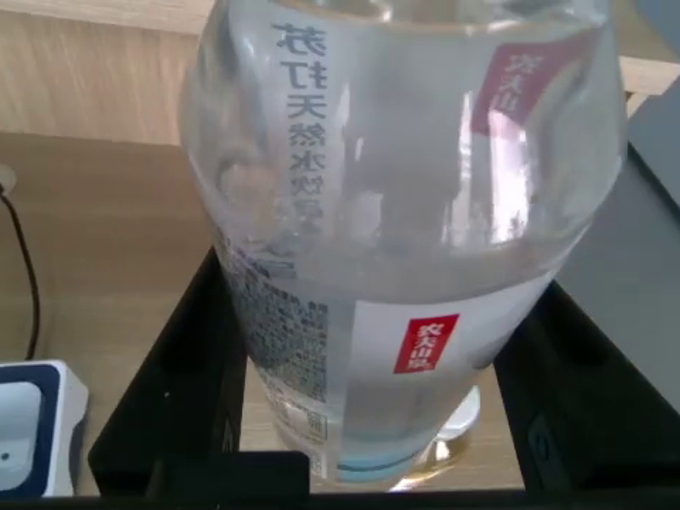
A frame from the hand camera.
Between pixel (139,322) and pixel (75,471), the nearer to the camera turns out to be pixel (75,471).
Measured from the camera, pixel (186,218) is 50 cm away.
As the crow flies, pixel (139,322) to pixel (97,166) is 20 cm.
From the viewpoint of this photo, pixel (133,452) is 7 cm away.
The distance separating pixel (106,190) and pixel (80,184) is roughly 3 cm.
